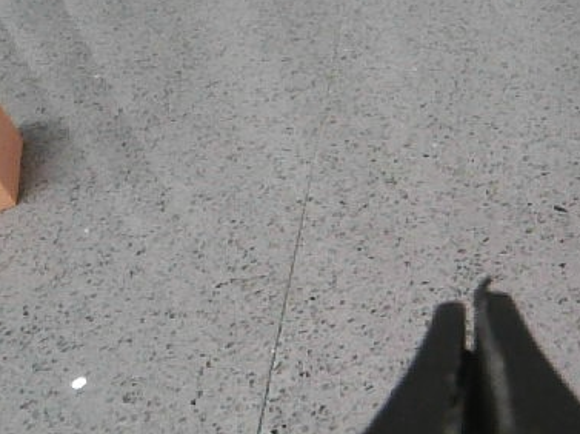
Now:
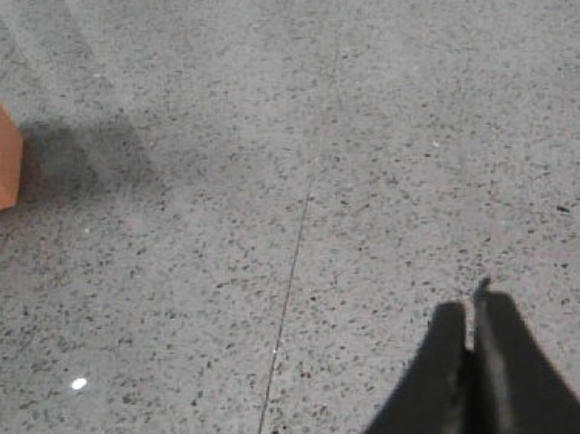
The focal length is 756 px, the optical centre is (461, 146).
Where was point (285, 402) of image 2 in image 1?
[284, 401]
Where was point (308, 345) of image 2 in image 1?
[307, 344]
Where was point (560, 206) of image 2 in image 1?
[558, 206]
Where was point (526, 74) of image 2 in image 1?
[524, 75]
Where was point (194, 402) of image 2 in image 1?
[194, 401]
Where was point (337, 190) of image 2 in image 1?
[336, 190]
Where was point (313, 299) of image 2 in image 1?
[312, 298]
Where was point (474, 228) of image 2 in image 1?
[472, 228]
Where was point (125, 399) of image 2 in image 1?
[125, 398]
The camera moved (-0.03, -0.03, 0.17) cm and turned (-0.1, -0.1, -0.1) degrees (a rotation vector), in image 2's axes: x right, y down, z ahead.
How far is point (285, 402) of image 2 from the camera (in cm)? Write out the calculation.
Same point in image 1: (284, 401)
Lens distortion: small
Corrected for the turn = (284, 401) rotated by (0.1, 0.1, 0.1) degrees = (285, 399)
Disparity in y = 399 - 402 = -3 px, too small to triangulate
Depth ≈ 28.8 cm
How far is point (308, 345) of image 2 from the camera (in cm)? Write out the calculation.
Same point in image 1: (307, 344)
Lens distortion: small
Corrected for the turn = (307, 344) rotated by (0.1, 0.1, 0.1) degrees = (308, 342)
Disparity in y = 342 - 345 = -3 px, too small to triangulate
Depth ≈ 30.7 cm
